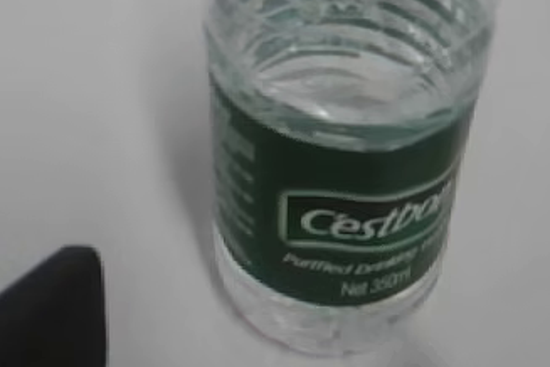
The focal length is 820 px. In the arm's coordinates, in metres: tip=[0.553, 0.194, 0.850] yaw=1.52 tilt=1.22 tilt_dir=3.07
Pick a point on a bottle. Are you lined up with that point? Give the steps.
Bottle: pixel (345, 83)
Going straight down, the gripper lands: below the image
Error right in the image ≈ -0.007 m
Error up in the image ≈ 0.044 m
Image right, in the arm's axes = (cos(yaw), sin(yaw)) = (cos(1.52), sin(1.52)) = (0.051, 0.999)
Image up, in the arm's axes = (-sin(yaw), cos(yaw)) = (-0.999, 0.051)
Move = error right × image right + error up × image up = -0.007 × (0.051, 0.999) + 0.044 × (-0.999, 0.051) = (-0.044, -0.005) m
New position = tip + move = (0.553, 0.194) + (-0.044, -0.005) = (0.509, 0.189) m
Length of the move = √((-0.044)² + (-0.005)²) = 0.044 m
Lined up (within 0.02 m)? 0.044 ≥ 0.02, so no
